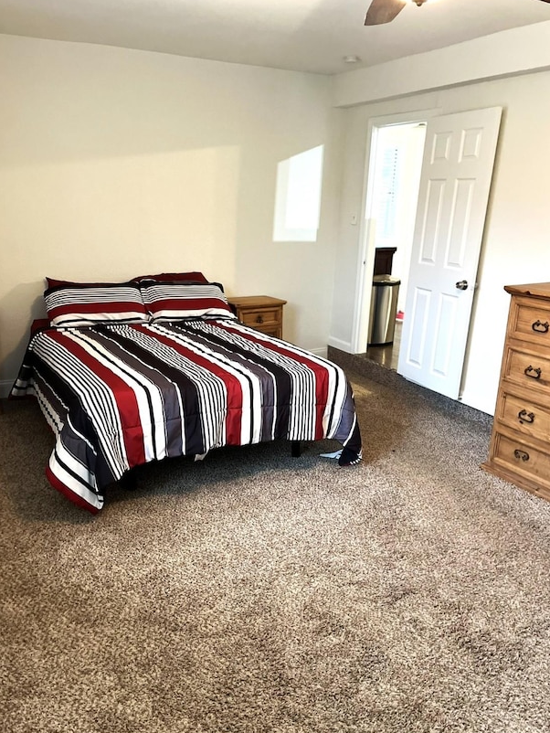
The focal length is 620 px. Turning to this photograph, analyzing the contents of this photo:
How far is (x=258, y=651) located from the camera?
2.10m

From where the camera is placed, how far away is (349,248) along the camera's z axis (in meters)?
5.48

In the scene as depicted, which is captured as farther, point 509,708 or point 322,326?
point 322,326

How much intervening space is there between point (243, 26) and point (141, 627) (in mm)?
3362

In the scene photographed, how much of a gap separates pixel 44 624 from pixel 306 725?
0.99 metres

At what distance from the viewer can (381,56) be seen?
441 centimetres

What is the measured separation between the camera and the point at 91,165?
4.46 metres

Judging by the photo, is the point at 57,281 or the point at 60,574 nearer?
the point at 60,574

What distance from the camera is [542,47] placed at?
347 centimetres

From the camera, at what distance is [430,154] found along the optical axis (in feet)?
14.7

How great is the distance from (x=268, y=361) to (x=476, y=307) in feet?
5.38

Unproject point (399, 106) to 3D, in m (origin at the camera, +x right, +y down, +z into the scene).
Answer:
(0.96, -1.99, 4.76)

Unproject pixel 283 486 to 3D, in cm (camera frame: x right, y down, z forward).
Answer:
(5, 64, 329)

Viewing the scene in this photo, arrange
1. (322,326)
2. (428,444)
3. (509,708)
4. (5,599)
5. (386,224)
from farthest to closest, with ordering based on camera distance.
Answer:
1. (386,224)
2. (322,326)
3. (428,444)
4. (5,599)
5. (509,708)

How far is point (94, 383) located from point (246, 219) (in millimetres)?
2537

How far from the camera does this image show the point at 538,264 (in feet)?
12.5

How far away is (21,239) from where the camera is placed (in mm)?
4319

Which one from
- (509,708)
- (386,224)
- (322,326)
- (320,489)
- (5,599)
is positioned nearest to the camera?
(509,708)

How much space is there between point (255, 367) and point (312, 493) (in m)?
0.73

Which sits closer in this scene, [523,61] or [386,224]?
[523,61]

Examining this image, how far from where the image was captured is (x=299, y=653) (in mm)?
2102

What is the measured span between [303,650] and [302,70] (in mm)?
4430

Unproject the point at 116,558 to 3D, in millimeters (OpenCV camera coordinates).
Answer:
(-665, 807, 2583)
